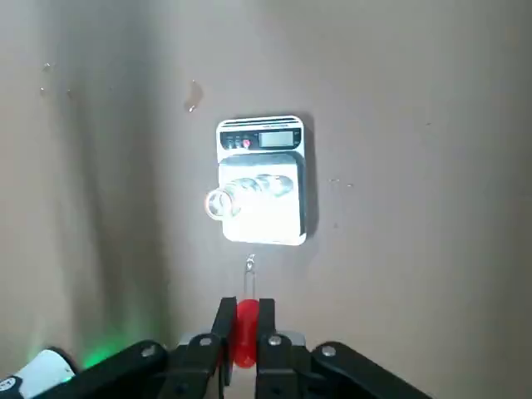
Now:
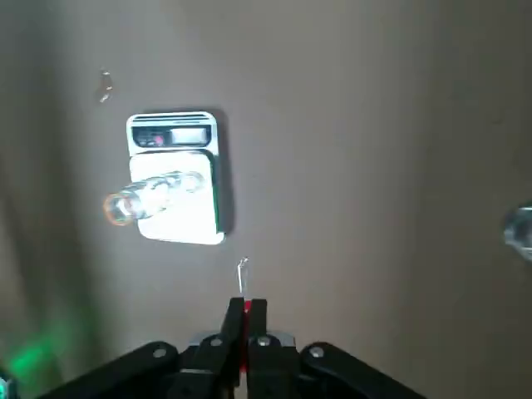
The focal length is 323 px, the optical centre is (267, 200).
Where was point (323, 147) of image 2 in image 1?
[412, 149]
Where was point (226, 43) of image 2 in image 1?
[316, 51]
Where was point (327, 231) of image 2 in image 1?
[414, 234]
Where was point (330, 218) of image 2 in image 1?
[417, 220]
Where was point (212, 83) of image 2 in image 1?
[300, 89]
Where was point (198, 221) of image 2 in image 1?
[282, 222]
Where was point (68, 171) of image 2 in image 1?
[155, 175]
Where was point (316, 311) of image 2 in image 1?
[399, 317]
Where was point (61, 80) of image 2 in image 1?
[155, 91]
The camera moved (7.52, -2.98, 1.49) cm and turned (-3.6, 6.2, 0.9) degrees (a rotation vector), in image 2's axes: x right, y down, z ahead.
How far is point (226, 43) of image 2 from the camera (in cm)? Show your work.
Same point in image 1: (316, 51)
Lens distortion: small
Without the rotation = (316, 51) rotated by (3.6, -6.2, -0.9) degrees = (279, 27)
Disparity in x = 279 - 226 = 53 px
Pixels from centre = 279 - 267 = 12 px
Depth = (focal length · move right - pixels from centre · move ahead) / disparity = (323 · 7.52 - 12 · 1.49) / 53 = (2428.96 - 17.88) / 53 = 2411.08 / 53 = 45.5 cm
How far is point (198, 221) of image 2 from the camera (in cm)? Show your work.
Same point in image 1: (282, 222)
Lens distortion: small
Without the rotation = (282, 222) rotated by (3.6, -6.2, -0.9) degrees = (247, 202)
Disparity in x = 247 - 198 = 49 px
Pixels from centre = 247 - 267 = -20 px
Depth = (focal length · move right - pixels from centre · move ahead) / disparity = (323 · 7.52 - (-20) · 1.49) / 49 = (2428.96 - (-29.8)) / 49 = 2458.76 / 49 = 50.2 cm
